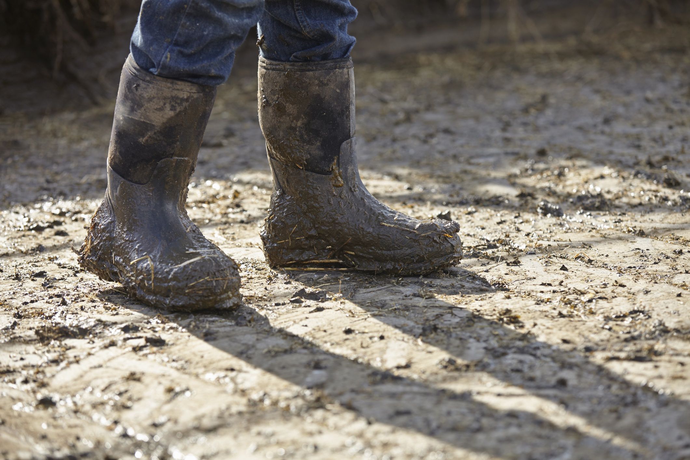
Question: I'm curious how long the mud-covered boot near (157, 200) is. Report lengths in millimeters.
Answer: Approximately 371 mm.

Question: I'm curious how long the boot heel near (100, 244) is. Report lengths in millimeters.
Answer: Approximately 124 mm.

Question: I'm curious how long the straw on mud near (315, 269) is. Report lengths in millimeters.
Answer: Approximately 114 mm.

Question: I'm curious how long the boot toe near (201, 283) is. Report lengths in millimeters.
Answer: Approximately 119 mm.

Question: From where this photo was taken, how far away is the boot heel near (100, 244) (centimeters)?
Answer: About 154.4 cm.

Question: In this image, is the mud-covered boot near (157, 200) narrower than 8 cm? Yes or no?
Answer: No

